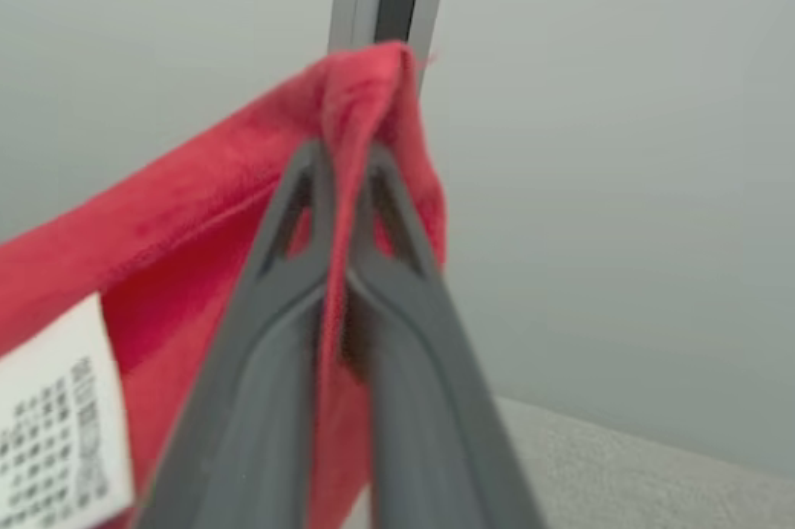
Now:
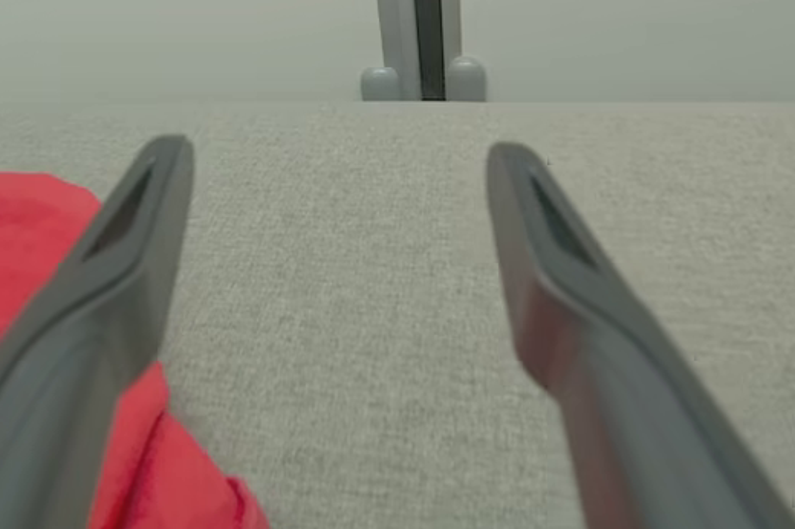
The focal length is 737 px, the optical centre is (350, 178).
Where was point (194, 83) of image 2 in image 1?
[101, 165]
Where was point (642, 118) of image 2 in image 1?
[552, 472]
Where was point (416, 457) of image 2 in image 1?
out of view
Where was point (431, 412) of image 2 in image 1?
out of view
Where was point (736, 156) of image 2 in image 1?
out of view
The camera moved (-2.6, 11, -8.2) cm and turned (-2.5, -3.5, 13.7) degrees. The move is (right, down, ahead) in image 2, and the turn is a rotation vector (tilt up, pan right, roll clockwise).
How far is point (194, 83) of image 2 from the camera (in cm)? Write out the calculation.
Same point in image 1: (101, 165)
Lens distortion: small
Corrected for the turn = (101, 165) rotated by (2.5, 3.5, -13.7) degrees = (150, 187)
Shift in y = 187 − 83 = 104 px
Pixels from centre = 187 − 178 = 9 px
Depth = (focal length × move down − pixels from centre × move ahead) / shift = (737 × 11 − 9 × (-8.2)) / 104 = (8107 − (-73.8)) / 104 = 8180.8 / 104 = 78.7 cm
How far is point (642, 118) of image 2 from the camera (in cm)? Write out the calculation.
Same point in image 1: (552, 472)
Lens distortion: small
Corrected for the turn = (552, 472) rotated by (2.5, 3.5, -13.7) degrees = (659, 380)
Shift in y = 380 − 118 = 262 px
Pixels from centre = 380 − 178 = 202 px
Depth = (focal length × move down − pixels from centre × move ahead) / shift = (737 × 11 − 202 × (-8.2)) / 262 = (8107 − (-1656.4)) / 262 = 9763.4 / 262 = 37.3 cm
